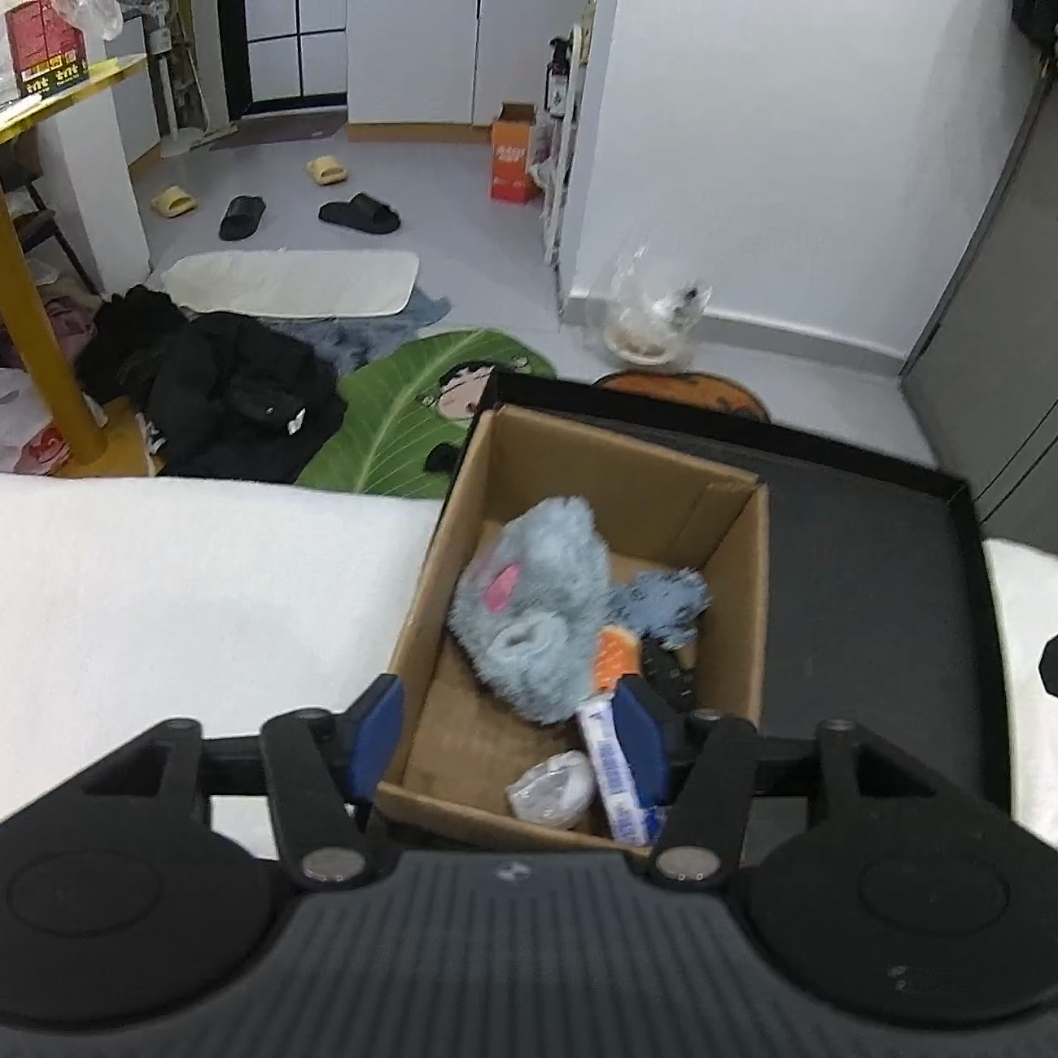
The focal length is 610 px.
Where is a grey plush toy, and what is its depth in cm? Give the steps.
Position in the image: (533, 605)
Edges: (507, 703), (554, 497)
Apparent size = √((554 - 507)² + (703 - 497)²) = 211 px
Real size ≈ 9.4 cm
Depth = focal length × real size / apparent size = 610 × 9.4 / 211 = 27.2 cm
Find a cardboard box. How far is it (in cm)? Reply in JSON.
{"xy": [732, 644], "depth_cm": 26.7}
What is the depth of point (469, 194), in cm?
155.1
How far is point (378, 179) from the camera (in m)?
1.595
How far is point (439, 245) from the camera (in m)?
1.366
